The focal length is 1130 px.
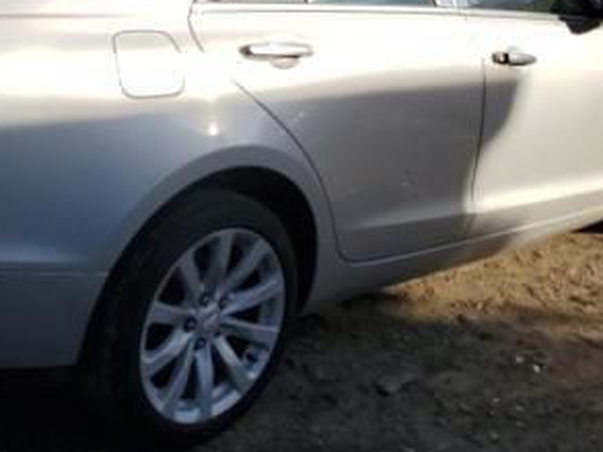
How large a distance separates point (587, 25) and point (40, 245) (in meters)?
2.56

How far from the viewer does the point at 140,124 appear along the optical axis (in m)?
2.69

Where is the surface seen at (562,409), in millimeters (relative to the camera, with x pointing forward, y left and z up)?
(3602, -792, -558)

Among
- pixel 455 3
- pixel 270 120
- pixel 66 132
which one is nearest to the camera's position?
pixel 66 132

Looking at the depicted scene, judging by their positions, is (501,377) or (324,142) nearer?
(324,142)

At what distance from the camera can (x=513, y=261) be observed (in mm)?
4880

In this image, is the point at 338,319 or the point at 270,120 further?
the point at 338,319

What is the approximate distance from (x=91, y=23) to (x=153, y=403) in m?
0.99

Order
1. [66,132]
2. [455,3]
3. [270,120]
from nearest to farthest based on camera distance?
[66,132]
[270,120]
[455,3]

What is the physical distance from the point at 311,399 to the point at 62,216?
1208 mm

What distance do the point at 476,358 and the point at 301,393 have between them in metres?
0.70

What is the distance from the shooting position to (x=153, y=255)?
9.13 ft

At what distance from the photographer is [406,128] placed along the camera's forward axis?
3479 mm

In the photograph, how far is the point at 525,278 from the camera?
4.70 metres

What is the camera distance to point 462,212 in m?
3.82

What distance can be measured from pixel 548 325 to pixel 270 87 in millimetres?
1727

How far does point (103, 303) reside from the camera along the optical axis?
2.75 metres

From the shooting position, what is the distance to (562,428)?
3.48m

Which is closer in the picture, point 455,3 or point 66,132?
point 66,132

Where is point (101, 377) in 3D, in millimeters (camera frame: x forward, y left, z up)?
(2808, 498, -377)

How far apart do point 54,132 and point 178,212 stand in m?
0.43

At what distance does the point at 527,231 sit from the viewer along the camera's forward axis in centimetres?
422

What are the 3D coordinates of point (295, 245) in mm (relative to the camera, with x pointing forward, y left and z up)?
(3337, 20, -56)
